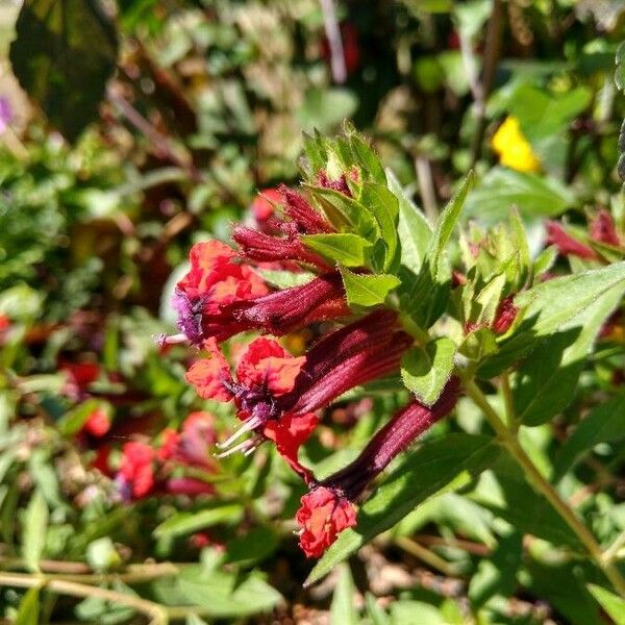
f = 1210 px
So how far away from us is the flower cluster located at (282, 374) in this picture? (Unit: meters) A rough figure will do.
Approximately 0.15 m
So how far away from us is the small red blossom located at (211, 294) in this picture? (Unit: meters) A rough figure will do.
Approximately 0.15 m
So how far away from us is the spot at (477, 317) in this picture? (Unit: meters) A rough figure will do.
Approximately 0.16 m
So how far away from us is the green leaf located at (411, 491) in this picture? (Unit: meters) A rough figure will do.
Approximately 0.16 m
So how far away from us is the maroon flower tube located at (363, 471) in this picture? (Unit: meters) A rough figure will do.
Approximately 0.15 m
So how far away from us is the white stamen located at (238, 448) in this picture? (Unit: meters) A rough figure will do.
Approximately 0.15 m
